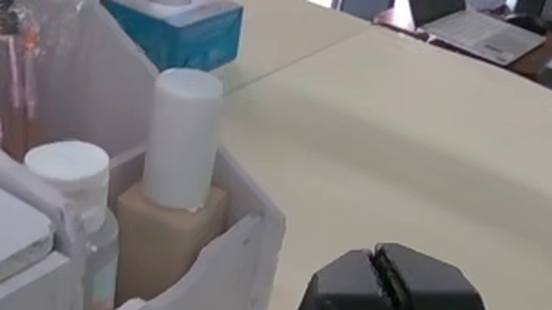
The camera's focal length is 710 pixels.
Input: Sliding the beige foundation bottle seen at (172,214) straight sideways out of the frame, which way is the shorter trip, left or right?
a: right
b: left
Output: b: left
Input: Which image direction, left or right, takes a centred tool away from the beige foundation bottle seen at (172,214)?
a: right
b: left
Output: a: right
